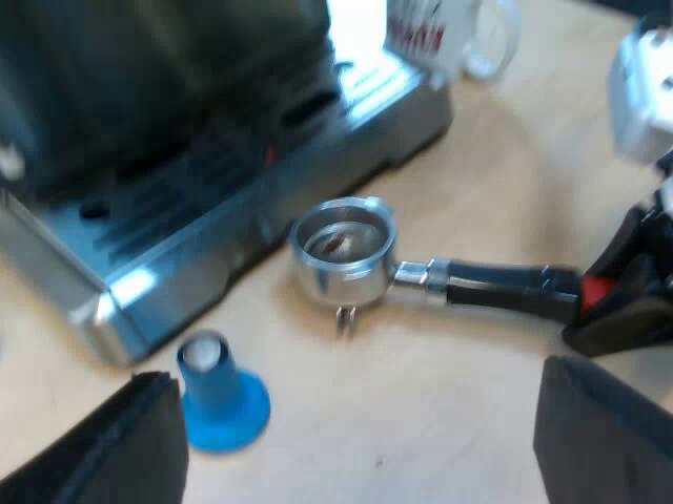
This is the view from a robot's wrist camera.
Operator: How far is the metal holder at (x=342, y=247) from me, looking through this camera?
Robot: 376 mm
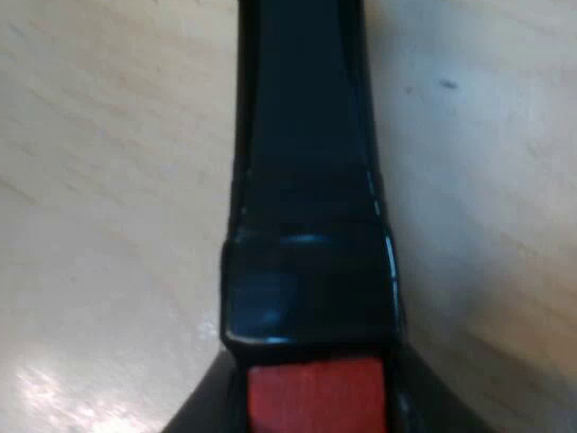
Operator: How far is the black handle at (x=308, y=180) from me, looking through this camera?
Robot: 92 mm
